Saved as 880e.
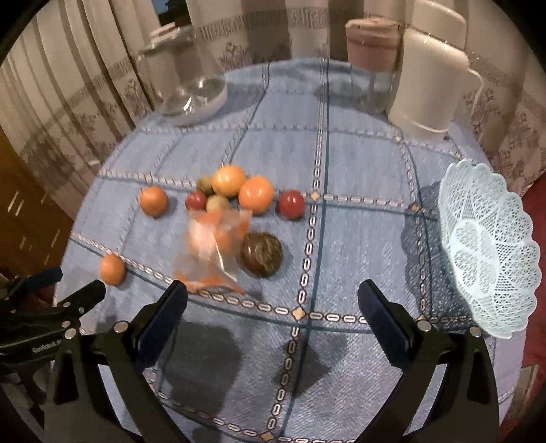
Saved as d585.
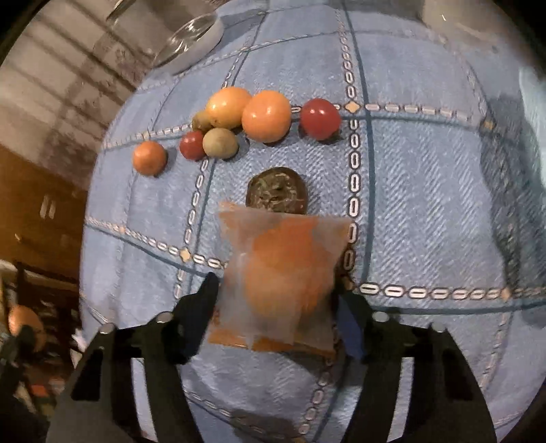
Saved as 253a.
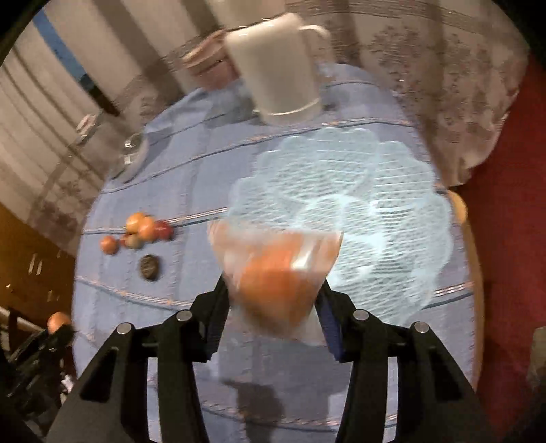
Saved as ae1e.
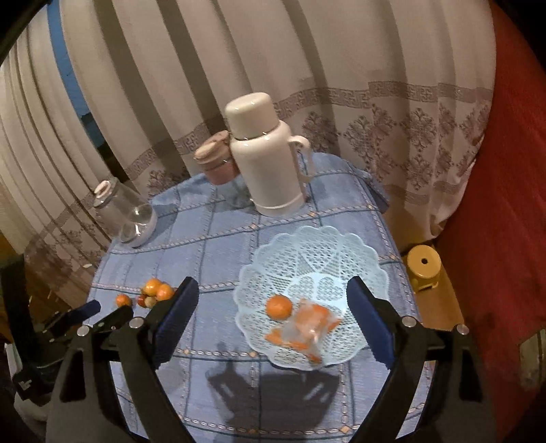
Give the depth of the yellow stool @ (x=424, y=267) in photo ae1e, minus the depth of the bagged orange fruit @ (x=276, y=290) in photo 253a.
0.69 metres
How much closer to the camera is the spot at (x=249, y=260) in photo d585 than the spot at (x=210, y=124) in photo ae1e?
0.45 metres
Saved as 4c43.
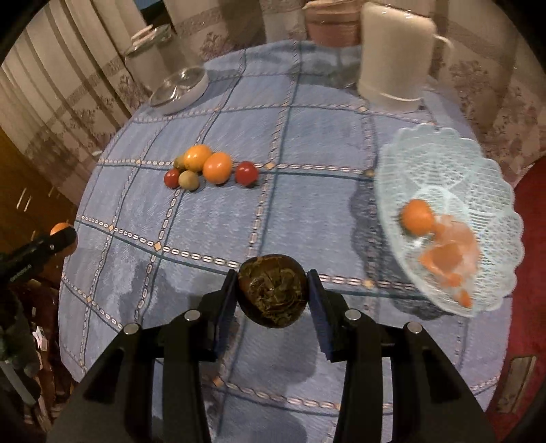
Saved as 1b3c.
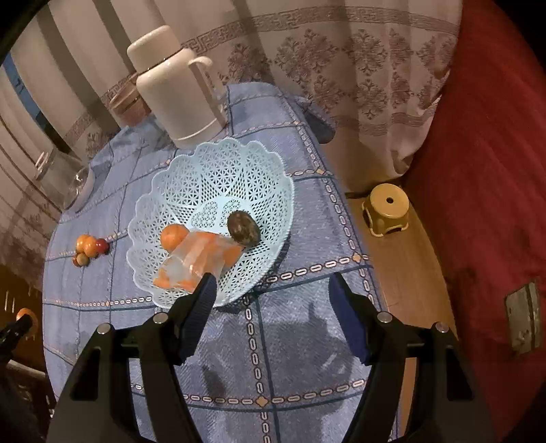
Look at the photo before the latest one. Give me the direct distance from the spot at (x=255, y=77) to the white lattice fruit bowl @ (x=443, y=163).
around 0.38 metres
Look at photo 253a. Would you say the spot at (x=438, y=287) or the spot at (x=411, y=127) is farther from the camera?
the spot at (x=411, y=127)
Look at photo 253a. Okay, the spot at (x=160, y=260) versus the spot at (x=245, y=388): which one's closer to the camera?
the spot at (x=245, y=388)
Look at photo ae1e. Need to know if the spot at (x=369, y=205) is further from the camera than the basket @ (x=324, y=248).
yes
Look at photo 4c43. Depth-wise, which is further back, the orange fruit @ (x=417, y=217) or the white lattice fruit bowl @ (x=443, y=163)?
the white lattice fruit bowl
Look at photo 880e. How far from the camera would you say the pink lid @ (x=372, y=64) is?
around 0.22 metres
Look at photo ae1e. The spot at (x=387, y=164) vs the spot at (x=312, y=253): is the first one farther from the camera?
yes
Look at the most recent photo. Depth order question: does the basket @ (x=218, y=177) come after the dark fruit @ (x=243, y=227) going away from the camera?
yes
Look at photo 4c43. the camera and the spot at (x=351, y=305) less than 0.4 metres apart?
yes
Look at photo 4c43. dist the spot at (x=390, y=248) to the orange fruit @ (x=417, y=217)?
around 0.04 metres
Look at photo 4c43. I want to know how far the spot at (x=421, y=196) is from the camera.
around 0.20 metres
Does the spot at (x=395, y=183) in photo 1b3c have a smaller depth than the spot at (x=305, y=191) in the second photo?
no
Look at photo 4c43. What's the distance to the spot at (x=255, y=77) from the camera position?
around 0.36 metres
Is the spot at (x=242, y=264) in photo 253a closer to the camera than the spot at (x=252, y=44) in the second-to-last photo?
yes
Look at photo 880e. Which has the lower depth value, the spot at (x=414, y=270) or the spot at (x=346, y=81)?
the spot at (x=414, y=270)
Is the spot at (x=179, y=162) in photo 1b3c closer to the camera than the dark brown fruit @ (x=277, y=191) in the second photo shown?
no
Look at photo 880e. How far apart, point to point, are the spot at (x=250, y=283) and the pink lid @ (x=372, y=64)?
around 0.34 metres
